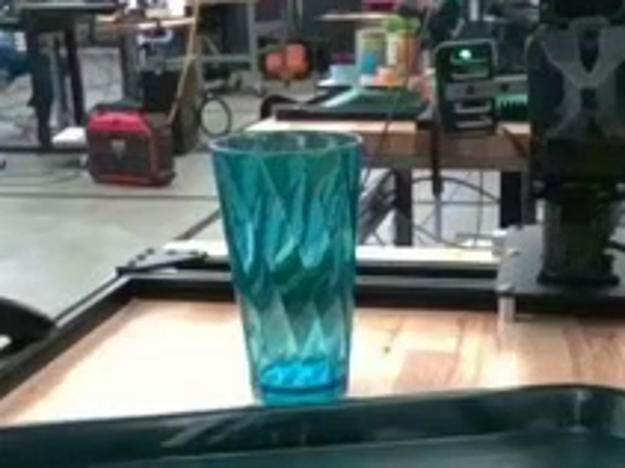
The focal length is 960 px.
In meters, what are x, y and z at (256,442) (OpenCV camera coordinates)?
(-0.029, 0.112, 0.510)

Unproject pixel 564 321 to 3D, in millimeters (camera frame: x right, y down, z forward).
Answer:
(187, 64, 695)

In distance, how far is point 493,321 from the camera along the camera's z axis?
704mm

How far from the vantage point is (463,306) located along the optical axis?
29.07 inches

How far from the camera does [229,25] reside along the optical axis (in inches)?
209.74

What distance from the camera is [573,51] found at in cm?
57.9

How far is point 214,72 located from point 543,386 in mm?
4956

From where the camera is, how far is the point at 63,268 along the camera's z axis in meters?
3.617

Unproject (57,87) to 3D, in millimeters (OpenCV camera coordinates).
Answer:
(-1334, -759, 5445)

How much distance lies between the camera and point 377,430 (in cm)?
50.9

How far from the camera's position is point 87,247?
3.874 metres

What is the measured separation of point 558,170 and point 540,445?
0.267 m

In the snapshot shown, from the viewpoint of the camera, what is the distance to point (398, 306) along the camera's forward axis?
74.8cm

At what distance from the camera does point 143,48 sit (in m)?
5.165
